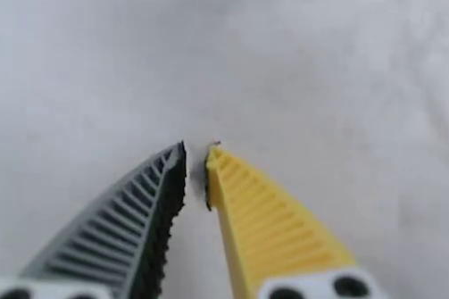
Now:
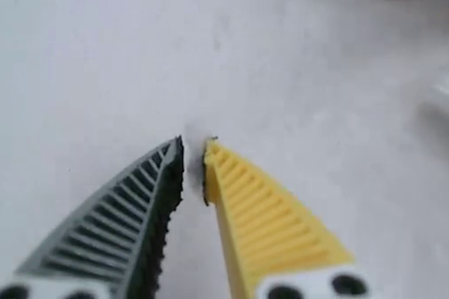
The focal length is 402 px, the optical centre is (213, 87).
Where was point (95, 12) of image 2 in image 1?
out of view
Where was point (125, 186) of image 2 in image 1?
on the gripper
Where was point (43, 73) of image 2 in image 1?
out of view
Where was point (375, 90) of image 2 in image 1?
[230, 39]
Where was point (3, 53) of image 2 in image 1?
out of view
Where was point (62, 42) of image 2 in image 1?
out of view
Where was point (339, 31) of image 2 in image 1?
out of view
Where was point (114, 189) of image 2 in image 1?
on the gripper
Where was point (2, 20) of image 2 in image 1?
out of view
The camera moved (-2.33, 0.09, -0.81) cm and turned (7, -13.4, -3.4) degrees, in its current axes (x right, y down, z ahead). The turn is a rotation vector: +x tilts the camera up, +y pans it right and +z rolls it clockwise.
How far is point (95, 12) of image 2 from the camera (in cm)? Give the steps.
In image 1: out of view, so can't triangulate
Estimated depth ≈ 29.2 cm
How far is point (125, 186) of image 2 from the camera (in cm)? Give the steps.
In image 1: it moves with the camera, so can't triangulate
Estimated depth ≈ 10.8 cm
